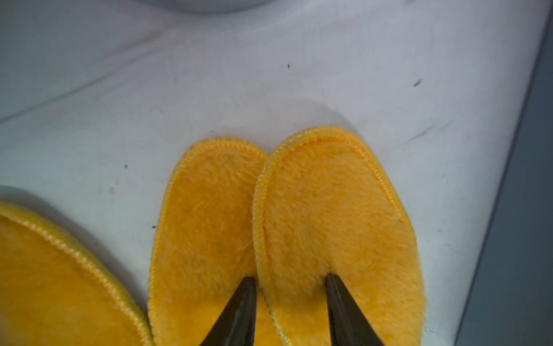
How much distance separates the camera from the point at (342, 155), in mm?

Maybe 87 millimetres.

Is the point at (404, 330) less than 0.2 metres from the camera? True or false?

true

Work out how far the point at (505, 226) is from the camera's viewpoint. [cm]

Estimated at 10.1 centimetres.

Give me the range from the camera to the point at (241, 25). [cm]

Roughly 7.5 centimetres.

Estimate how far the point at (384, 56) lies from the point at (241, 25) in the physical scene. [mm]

Approximately 59 millimetres.

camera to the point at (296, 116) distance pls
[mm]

The camera is 84 millimetres from the point at (296, 116).

